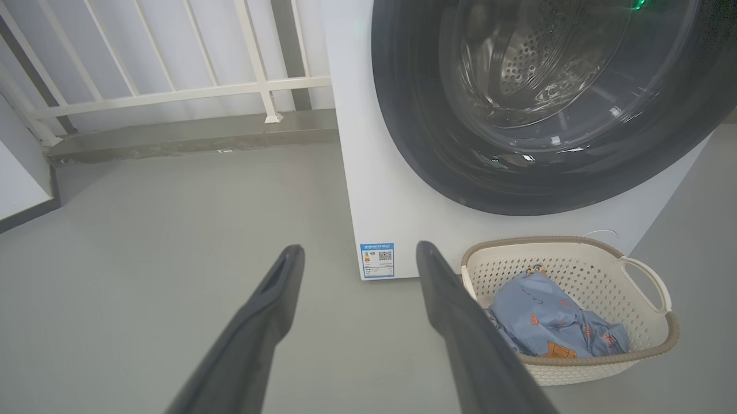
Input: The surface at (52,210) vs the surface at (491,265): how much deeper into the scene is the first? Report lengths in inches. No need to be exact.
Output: 15 inches
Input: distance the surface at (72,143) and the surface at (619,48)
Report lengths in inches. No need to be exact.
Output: 72 inches
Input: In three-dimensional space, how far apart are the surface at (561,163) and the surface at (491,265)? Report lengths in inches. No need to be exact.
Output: 9 inches
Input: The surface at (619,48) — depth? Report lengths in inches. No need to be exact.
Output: 15 inches
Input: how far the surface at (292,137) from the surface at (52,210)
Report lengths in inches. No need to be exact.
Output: 33 inches
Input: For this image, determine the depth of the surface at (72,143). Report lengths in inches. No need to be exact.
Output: 48 inches
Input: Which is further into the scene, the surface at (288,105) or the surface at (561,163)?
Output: the surface at (288,105)
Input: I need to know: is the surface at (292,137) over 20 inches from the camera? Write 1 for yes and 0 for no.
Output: 1
